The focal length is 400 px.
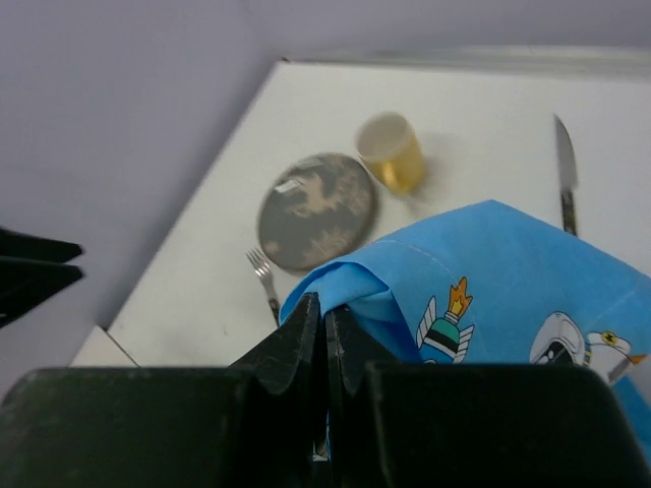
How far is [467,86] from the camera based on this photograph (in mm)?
636

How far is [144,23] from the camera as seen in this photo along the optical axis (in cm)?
73.0

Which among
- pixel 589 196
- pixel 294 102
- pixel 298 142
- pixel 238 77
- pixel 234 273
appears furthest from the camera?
pixel 238 77

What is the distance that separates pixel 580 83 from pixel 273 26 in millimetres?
620

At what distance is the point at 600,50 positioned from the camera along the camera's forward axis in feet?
1.80

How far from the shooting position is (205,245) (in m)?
0.77

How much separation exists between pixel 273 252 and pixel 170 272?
25.6cm

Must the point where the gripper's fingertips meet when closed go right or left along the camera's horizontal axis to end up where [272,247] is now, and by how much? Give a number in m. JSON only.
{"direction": "left", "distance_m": 0.083}

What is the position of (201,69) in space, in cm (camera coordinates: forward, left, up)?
(83.7, 25.3, 36.4)

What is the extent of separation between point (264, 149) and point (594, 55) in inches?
22.24

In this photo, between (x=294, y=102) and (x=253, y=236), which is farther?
(x=294, y=102)

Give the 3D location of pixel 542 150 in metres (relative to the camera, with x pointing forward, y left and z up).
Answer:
(0.528, -0.293, 0.122)

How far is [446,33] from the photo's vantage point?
0.66 metres

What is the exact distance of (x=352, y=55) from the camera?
81.8 centimetres

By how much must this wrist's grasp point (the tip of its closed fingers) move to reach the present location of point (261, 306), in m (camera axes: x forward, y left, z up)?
(0.492, 0.096, -0.081)

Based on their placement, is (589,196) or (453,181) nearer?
(589,196)

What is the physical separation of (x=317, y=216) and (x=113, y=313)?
51.4 centimetres

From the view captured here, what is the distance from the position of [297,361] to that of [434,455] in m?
0.05

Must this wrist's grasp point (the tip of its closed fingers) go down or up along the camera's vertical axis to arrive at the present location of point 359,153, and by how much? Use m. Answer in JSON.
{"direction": "up", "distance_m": 0.144}

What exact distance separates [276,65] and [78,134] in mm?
454

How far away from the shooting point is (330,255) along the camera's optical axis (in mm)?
606

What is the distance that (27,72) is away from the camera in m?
0.63

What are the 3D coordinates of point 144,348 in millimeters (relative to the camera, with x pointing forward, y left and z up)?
(730, 325, -193)

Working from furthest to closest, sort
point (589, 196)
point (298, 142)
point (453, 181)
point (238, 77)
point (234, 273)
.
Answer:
point (238, 77)
point (298, 142)
point (234, 273)
point (453, 181)
point (589, 196)

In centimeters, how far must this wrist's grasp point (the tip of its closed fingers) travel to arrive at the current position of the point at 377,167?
41.7

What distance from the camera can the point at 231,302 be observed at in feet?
2.22

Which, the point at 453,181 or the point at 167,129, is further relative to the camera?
the point at 167,129
